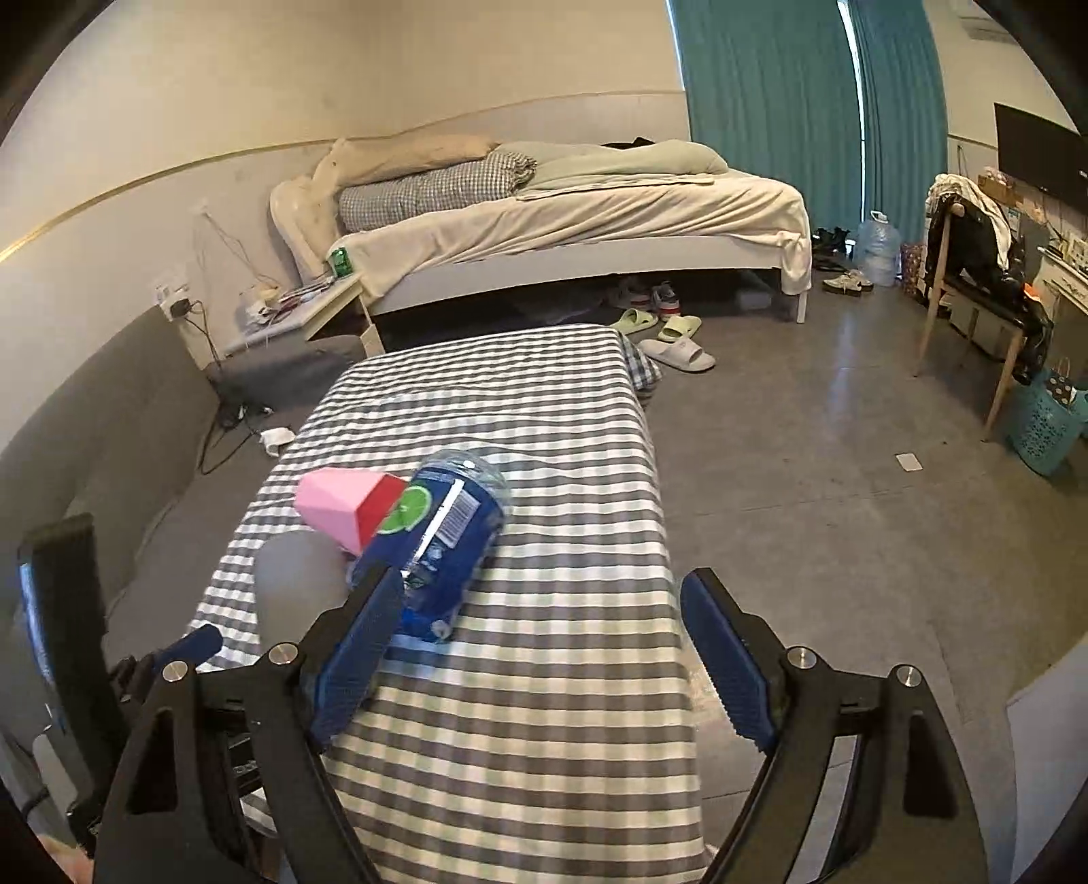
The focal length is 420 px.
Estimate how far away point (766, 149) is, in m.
2.085
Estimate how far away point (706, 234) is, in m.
1.308
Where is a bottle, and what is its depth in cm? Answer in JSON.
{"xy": [436, 535], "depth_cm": 22.2}
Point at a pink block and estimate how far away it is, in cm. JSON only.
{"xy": [345, 504], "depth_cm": 25.4}
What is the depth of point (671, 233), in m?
1.324
